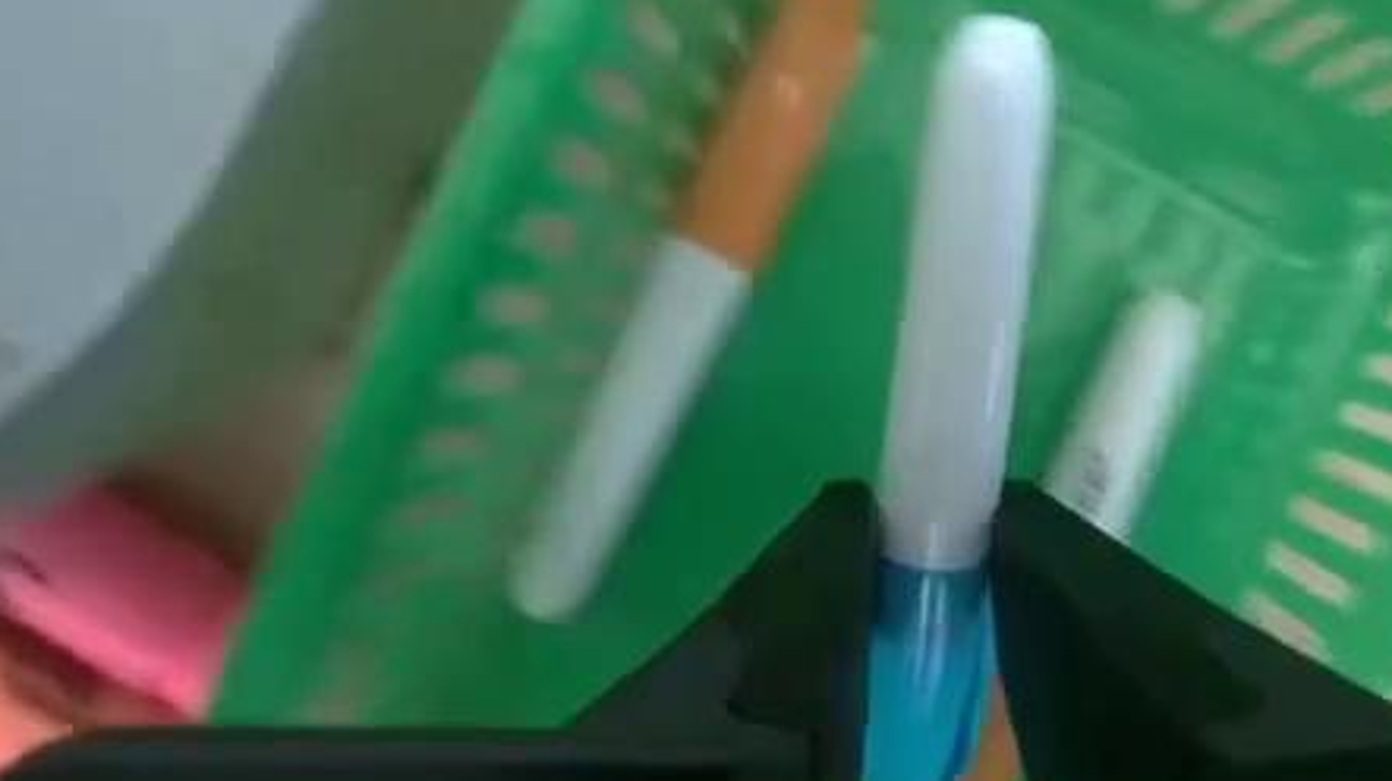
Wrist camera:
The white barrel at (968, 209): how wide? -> about 10 mm
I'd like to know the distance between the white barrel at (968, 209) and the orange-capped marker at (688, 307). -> about 45 mm
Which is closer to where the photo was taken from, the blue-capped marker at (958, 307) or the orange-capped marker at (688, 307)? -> the blue-capped marker
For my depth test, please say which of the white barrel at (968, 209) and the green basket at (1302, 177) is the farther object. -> the green basket
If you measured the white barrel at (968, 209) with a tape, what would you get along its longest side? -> about 49 mm
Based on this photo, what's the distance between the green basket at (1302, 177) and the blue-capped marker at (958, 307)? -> about 69 mm
